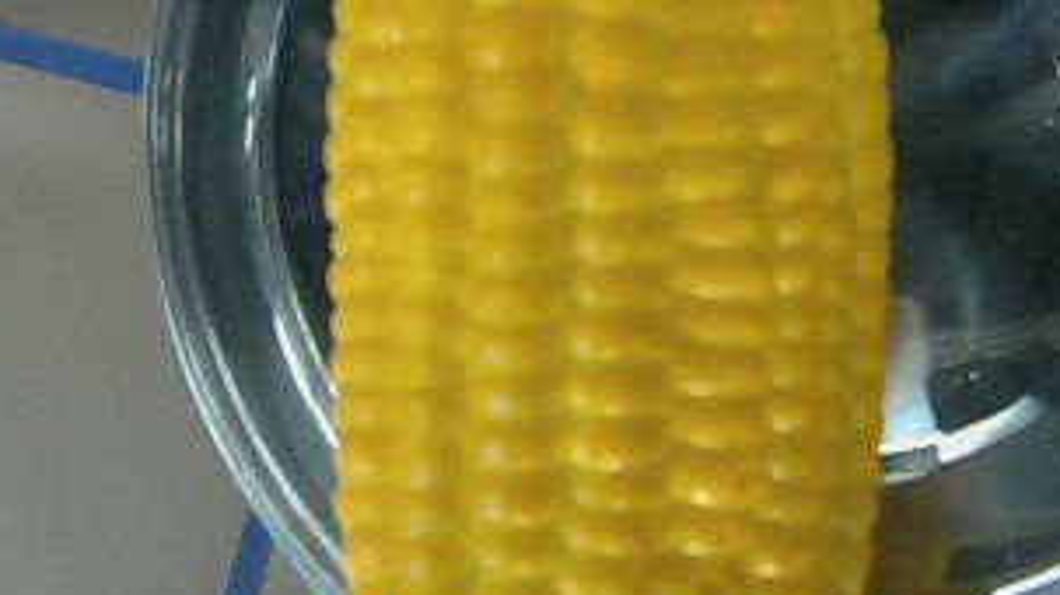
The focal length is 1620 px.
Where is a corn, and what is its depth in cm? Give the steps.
Location: (610, 159)
Opposite edges: (341, 432), (876, 432)
Size in the image = 876 - 341 = 535 px
True size: about 4.8 cm
Depth = focal length * true size / size in the image = 1620 * 4.8 / 535 = 14.5 cm
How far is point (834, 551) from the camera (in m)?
0.140
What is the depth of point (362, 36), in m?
0.150
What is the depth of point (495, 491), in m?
0.134
